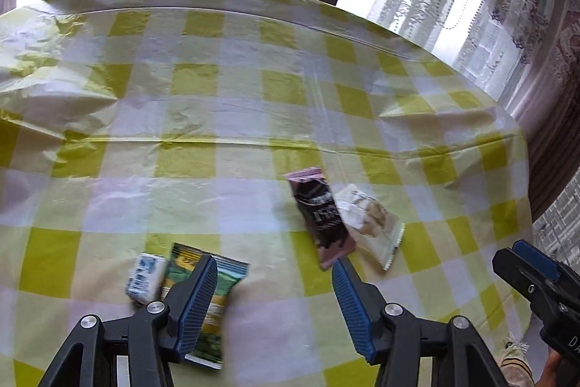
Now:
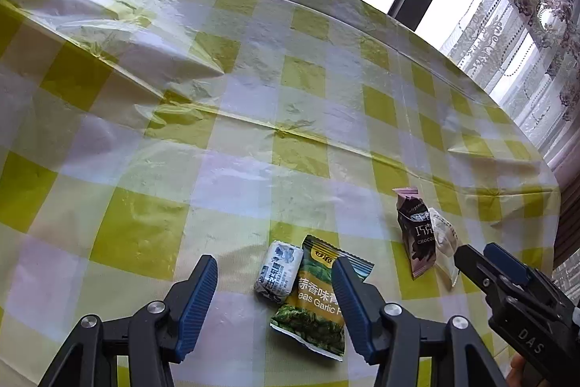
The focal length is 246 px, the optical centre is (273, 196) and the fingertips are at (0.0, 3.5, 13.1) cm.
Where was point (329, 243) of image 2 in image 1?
[197, 247]
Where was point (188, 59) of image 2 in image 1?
[81, 97]
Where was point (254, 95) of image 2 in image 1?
[143, 113]
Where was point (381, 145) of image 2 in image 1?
[284, 129]
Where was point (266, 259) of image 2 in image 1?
[131, 271]
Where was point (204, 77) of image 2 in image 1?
[98, 108]
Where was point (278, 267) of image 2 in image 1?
[141, 278]
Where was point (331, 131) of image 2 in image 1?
[221, 128]
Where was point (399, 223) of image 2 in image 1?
[300, 210]
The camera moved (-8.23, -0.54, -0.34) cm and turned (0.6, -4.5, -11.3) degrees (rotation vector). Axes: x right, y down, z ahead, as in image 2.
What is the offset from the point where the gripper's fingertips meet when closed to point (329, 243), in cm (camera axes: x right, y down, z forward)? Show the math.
Match in image 1: (197, 247)
Lens distortion: small
With the camera's turn undone = (197, 247) rotated by (-0.6, 4.5, 11.3) degrees = (209, 235)
Parallax in x = 209 − 329 = -120 px
Pixels from centre = 209 − 273 = -64 px
Depth = (focal length × move right − pixels from centre × move ahead) / parallax = (246 × (-8.23) − (-64) × (-0.34)) / (-120) = (-2024.58 − 21.76) / (-120) = -2046.34 / (-120) = 17.1 cm
Right of the camera = (x − centre x) × depth / focal length = (329 − 273) × 17.1 / 246 = 3.9 cm
Down from the camera = (y − centre y) × depth / focal length = (243 − 196) × 17.1 / 246 = 3.3 cm
Offset = (right, down, depth) − fingertips = (3.9, 3.3, 17.1) − (0.0, 3.5, 13.1) = (3.9, -0.2, 4.0) cm
Would closing now pinch that exact spot? no
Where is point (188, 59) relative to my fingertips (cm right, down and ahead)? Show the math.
Match in image 1: (81, 97)
Lens distortion: too large to triangulate
Depth by eye ≈ 21.5 cm
Right of the camera ≈ -8.8 cm
Down from the camera ≈ -14.2 cm
Offset = (right, down, depth) − fingertips = (-8.8, -14.2, 21.5) − (0.0, 3.5, 13.1) = (-8.8, -17.7, 8.4) cm
Would closing now pinch that exact spot? no
